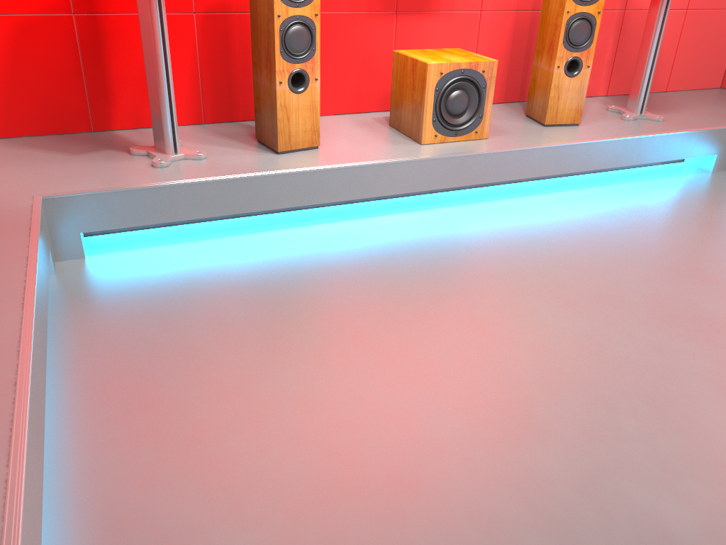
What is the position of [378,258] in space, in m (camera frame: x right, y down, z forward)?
(0.06, -0.05, 2.39)

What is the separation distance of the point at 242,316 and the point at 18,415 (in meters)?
0.86

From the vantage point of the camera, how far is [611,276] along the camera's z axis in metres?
2.33

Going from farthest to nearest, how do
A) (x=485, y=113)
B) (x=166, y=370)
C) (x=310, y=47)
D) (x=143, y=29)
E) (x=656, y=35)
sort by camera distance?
(x=656, y=35) > (x=485, y=113) > (x=310, y=47) > (x=143, y=29) > (x=166, y=370)

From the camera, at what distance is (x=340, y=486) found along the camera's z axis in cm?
140

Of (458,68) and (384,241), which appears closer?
(384,241)

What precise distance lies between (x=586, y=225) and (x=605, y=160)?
55 cm

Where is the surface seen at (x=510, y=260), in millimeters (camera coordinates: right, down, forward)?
(569, -48, 2422)

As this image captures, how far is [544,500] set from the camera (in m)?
1.38

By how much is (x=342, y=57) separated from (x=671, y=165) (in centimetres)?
194

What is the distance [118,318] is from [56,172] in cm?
79

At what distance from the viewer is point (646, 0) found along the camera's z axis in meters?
3.74

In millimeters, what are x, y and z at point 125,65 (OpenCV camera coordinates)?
(-1059, -920, 2799)

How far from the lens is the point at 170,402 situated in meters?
1.62

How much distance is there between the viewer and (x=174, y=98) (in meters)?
2.46

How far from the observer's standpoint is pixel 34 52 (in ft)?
8.66

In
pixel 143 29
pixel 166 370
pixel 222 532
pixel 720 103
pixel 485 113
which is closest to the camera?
pixel 222 532

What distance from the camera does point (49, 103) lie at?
2748 mm

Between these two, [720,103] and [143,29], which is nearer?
[143,29]

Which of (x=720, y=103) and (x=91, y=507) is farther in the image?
(x=720, y=103)

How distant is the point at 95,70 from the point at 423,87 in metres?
1.44

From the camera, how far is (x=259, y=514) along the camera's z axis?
4.34 ft

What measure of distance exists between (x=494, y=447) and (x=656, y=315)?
92cm
